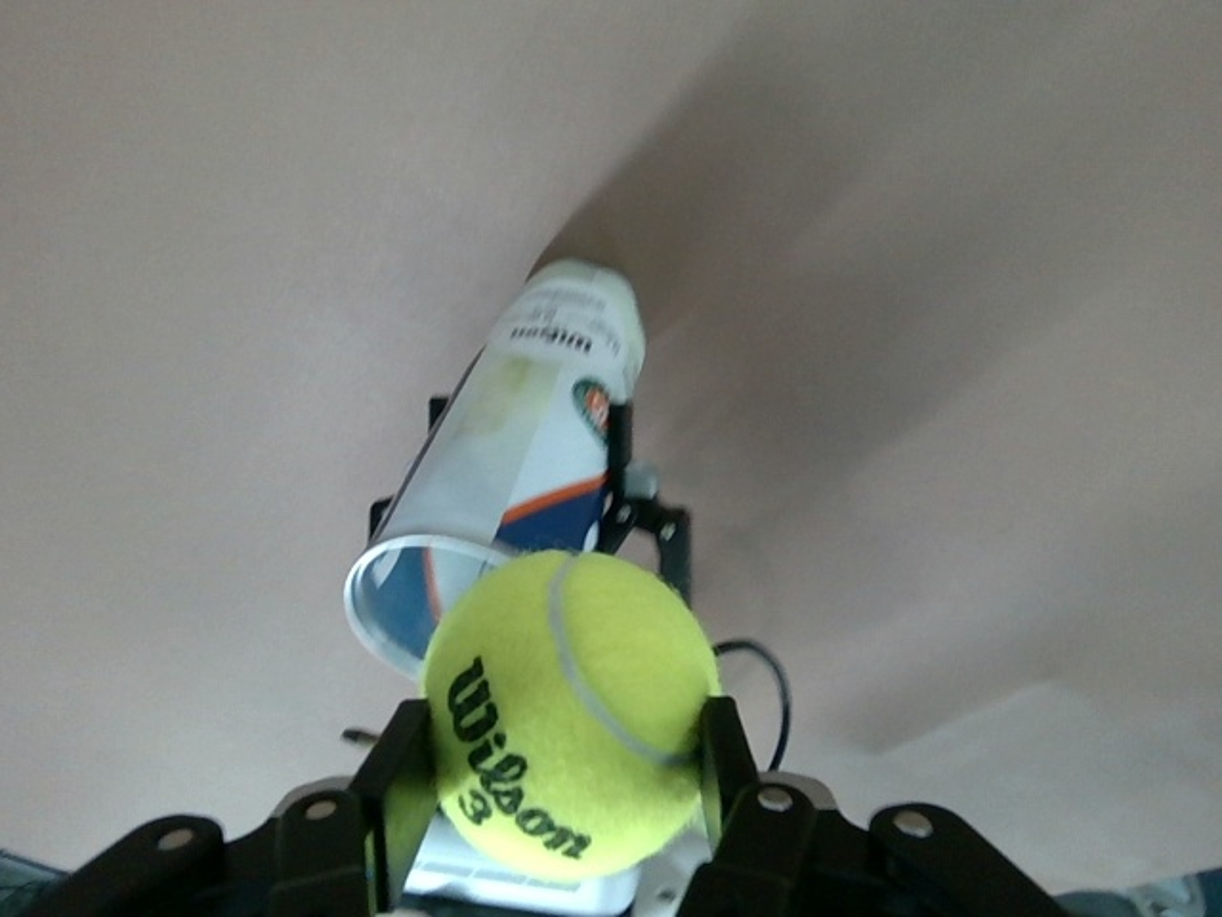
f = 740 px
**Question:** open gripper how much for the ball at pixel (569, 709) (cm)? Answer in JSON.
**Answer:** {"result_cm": 5.1}

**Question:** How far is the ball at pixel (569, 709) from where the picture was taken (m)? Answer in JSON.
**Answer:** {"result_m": 0.129}

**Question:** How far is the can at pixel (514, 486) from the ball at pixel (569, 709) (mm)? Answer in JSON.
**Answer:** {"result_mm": 114}

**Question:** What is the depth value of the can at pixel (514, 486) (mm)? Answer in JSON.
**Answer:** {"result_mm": 235}

